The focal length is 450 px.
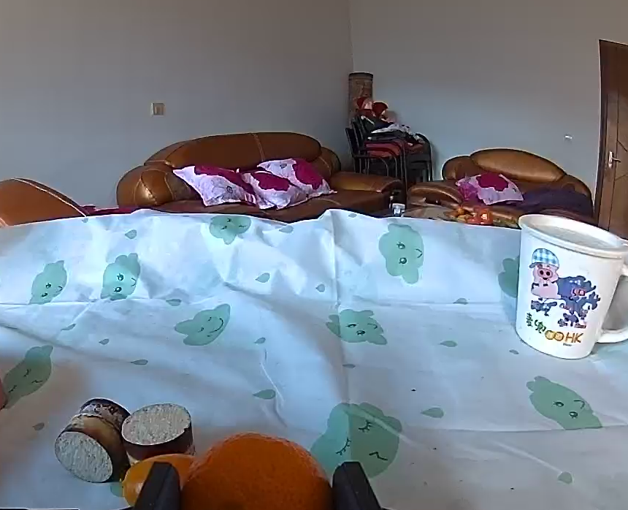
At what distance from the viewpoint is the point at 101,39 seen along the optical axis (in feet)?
8.04

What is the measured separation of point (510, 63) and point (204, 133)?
114.78 inches

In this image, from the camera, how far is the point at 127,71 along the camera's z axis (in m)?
2.66

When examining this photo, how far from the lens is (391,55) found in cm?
446.7

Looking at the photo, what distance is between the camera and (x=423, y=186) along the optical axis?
3616 mm

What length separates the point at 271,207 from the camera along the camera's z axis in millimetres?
2756

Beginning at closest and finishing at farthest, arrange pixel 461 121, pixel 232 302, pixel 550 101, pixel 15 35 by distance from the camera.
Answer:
1. pixel 232 302
2. pixel 15 35
3. pixel 550 101
4. pixel 461 121

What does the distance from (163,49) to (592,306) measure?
3.22 metres

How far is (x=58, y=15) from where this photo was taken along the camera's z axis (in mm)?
2168

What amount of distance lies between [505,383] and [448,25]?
15.286 ft

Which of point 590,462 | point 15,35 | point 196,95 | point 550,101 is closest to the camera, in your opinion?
point 590,462

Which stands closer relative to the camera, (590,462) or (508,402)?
(590,462)

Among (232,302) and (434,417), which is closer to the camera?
(434,417)

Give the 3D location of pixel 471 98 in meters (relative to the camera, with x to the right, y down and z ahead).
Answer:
(1.565, -1.607, 4.089)

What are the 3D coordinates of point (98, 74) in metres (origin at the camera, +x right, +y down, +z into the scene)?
(-1.296, -1.231, 2.487)

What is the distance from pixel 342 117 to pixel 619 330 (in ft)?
15.02

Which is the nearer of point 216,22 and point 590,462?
point 590,462

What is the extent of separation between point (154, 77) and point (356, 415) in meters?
3.14

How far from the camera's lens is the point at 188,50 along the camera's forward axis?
119.30 inches

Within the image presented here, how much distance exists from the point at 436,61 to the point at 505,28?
833 millimetres

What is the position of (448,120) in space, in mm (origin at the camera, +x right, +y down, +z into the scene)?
(1364, -1402, 4272)

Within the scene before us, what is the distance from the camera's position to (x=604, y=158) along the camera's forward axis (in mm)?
3466

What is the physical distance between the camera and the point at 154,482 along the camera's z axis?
94 millimetres
